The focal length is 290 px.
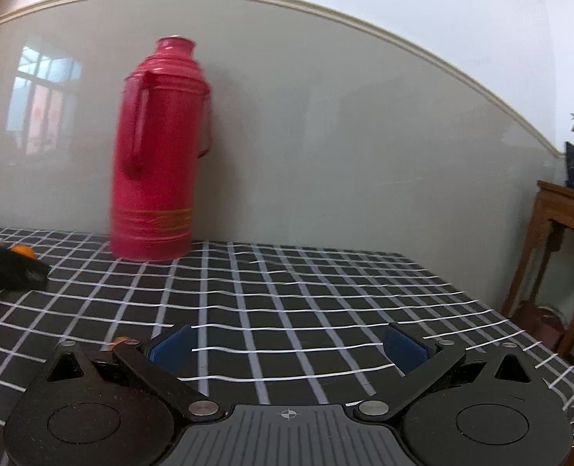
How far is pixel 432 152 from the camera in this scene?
65.4 centimetres

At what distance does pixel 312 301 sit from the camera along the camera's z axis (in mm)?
369

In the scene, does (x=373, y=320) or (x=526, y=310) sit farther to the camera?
(x=526, y=310)

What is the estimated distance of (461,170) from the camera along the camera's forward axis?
2.276 feet

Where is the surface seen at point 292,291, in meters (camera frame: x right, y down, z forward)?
(0.007, 0.079, 0.389)

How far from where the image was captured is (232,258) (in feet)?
1.550

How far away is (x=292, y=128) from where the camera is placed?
555 millimetres

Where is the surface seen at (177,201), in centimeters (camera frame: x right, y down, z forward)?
(-16.5, -4.9, 41.5)

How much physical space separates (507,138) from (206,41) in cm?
92.7

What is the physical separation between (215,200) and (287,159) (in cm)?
16.2

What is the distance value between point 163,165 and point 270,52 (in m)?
0.326

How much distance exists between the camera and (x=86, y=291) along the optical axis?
11.08 inches

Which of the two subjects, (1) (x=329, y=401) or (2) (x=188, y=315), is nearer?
(1) (x=329, y=401)

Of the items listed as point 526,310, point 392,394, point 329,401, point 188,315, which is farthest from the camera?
point 526,310

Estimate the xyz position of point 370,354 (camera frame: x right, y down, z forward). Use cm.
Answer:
(8.5, 12.2, 26.8)

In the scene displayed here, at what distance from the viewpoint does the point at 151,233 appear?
0.395 metres

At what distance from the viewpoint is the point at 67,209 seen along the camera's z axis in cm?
46.3

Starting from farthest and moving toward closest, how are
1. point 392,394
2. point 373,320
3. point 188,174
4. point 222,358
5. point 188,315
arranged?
point 188,174 > point 373,320 > point 188,315 > point 222,358 > point 392,394

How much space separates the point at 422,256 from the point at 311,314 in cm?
51.0

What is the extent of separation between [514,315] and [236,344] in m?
0.991

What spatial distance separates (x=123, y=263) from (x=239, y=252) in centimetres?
20.4

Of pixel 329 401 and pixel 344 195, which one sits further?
pixel 344 195

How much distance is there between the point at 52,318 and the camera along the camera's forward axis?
0.213m
